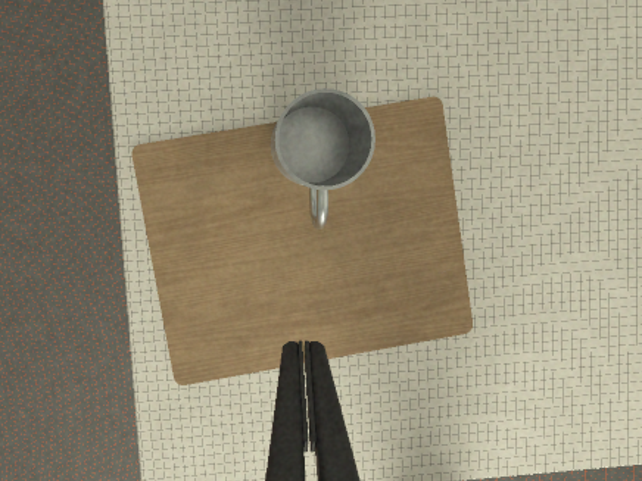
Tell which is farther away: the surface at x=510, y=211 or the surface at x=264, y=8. The surface at x=510, y=211 is further.
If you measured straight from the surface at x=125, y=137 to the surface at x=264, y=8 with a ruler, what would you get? That's roughly 183 mm.
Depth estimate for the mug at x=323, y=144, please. Looks like 452 mm.
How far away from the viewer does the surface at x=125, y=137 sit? Its depth is about 428 mm.
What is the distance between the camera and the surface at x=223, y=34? 427 mm or so.
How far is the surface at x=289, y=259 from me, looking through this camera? The depth is 468 mm.
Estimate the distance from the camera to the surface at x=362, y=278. Roughly 482 mm from the viewpoint.
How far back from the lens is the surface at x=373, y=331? Depth: 492 mm.
